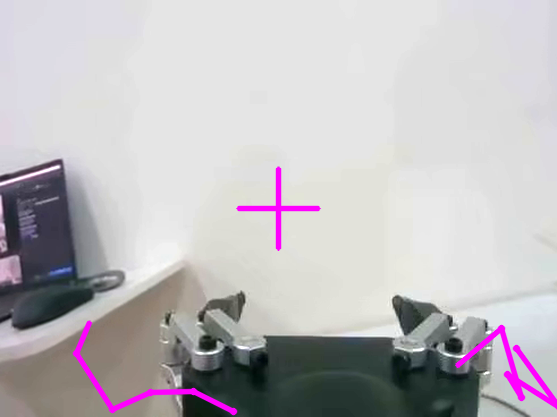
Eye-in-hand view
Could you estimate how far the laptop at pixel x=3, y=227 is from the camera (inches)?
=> approx. 32.8 in
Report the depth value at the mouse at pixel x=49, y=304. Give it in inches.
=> approx. 20.2 in
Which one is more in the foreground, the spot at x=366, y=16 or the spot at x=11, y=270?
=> the spot at x=366, y=16
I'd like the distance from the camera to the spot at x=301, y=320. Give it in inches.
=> approx. 27.7 in
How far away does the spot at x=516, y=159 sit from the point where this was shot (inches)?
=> approx. 22.7 in
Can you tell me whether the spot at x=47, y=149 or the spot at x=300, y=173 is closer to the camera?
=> the spot at x=300, y=173
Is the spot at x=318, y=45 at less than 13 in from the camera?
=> no
